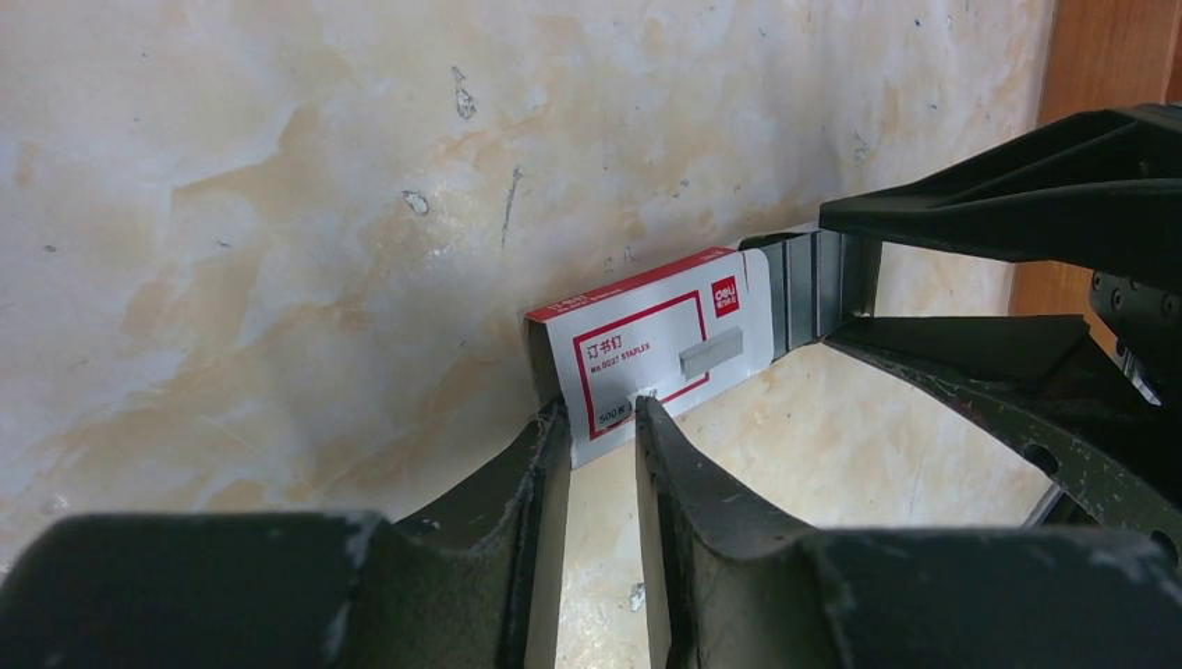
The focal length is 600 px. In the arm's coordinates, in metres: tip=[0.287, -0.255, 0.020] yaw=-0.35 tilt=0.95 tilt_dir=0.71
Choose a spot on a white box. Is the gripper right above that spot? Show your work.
White box: pixel (662, 335)
Where the gripper would land: (600, 412)
Error right in the picture ≈ 0.017 m
Error up in the picture ≈ 0.019 m
Picture right, in the arm's axes = (cos(yaw), sin(yaw)) = (cos(-0.35), sin(-0.35)) = (0.939, -0.343)
Picture up, in the arm's axes = (-sin(yaw), cos(yaw)) = (0.343, 0.939)
Move = error right × picture right + error up × picture up = 0.017 × (0.939, -0.343) + 0.019 × (0.343, 0.939) = (0.022, 0.012) m
Goal = tip + move = (0.287, -0.255) + (0.022, 0.012) = (0.309, -0.243) m
Distance to move = √(0.022² + 0.012²) = 0.025 m
Lined up (within 0.02 m)? 0.025 ≥ 0.02, so no
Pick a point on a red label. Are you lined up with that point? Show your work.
Red label: pixel (724, 289)
Where the gripper would land: (600, 412)
Error right in the picture ≈ 0.040 m
Error up in the picture ≈ 0.031 m
Picture right, in the arm's axes = (cos(yaw), sin(yaw)) = (cos(-0.35), sin(-0.35)) = (0.939, -0.343)
Picture up, in the arm's axes = (-sin(yaw), cos(yaw)) = (0.343, 0.939)
Move = error right × picture right + error up × picture up = 0.040 × (0.939, -0.343) + 0.031 × (0.343, 0.939) = (0.048, 0.015) m
Goal = tip + move = (0.287, -0.255) + (0.048, 0.015) = (0.335, -0.240) m
Distance to move = √(0.048² + 0.015²) = 0.050 m
Lined up (within 0.02 m)? 0.050 ≥ 0.02, so no
